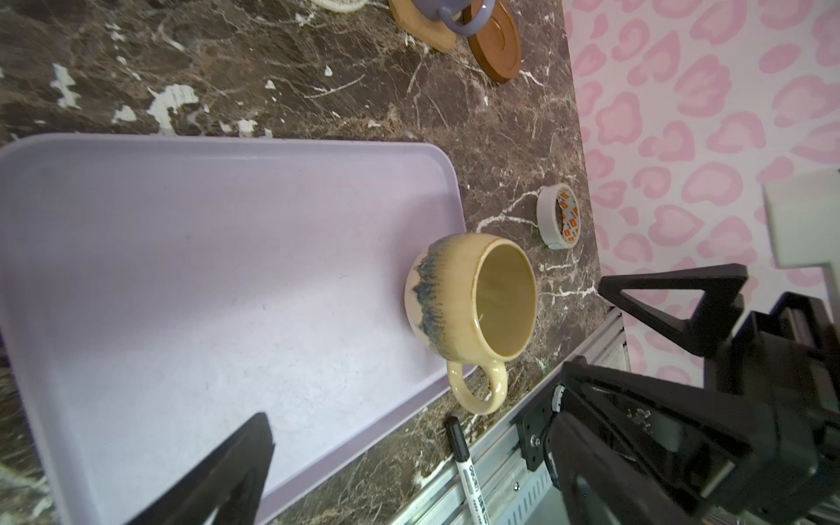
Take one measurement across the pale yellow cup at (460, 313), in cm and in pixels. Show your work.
Real size ≈ 10.6 cm
Edge pixels: (405, 290), (527, 342)
Size in pixels = √((527 - 405)² + (342 - 290)²) = 133 px
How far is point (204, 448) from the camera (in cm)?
17.4
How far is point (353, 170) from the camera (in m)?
0.247
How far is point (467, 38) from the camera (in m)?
0.358
